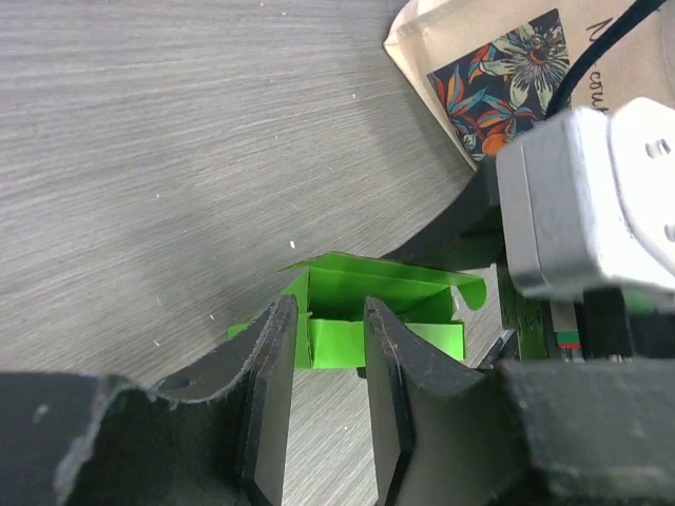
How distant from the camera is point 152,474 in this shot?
0.041m

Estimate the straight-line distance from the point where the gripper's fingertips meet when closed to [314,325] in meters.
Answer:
0.048

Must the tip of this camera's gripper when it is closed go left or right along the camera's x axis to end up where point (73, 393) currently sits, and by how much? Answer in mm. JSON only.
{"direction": "left", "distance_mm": 18}

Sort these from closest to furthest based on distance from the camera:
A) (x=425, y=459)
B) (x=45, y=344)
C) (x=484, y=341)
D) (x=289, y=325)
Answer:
1. (x=425, y=459)
2. (x=289, y=325)
3. (x=45, y=344)
4. (x=484, y=341)

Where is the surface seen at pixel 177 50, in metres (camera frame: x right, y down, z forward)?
(-0.108, -0.138, 0.276)

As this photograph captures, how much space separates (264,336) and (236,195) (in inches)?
7.54

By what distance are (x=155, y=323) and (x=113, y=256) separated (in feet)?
0.137

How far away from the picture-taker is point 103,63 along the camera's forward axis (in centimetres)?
24.0

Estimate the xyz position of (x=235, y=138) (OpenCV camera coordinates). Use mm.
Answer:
(-72, -81, 288)

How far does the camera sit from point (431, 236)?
19.8cm

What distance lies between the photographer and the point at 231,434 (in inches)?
2.25

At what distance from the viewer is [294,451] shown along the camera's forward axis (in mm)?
260

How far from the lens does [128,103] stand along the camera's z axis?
0.802 feet

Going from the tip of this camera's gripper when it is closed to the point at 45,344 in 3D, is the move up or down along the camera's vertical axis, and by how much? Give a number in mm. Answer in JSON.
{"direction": "down", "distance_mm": 23}

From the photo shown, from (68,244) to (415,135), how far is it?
33.9cm

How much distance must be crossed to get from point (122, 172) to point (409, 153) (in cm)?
27.8

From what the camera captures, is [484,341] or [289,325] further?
[484,341]

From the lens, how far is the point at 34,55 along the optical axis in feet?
0.714

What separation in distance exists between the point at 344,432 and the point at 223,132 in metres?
0.225

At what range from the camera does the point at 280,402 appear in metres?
0.104

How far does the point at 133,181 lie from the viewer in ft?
0.773

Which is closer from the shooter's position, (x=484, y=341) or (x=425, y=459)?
(x=425, y=459)

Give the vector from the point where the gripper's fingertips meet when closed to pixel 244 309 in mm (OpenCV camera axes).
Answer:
(-56, 16, 112)

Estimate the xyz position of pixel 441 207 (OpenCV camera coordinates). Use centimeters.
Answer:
(10.8, -5.1, 43.7)

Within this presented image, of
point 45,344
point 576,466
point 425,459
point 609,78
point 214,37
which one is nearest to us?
point 576,466

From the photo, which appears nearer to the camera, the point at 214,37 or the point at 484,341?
the point at 214,37

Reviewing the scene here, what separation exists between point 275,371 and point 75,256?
16.5 cm
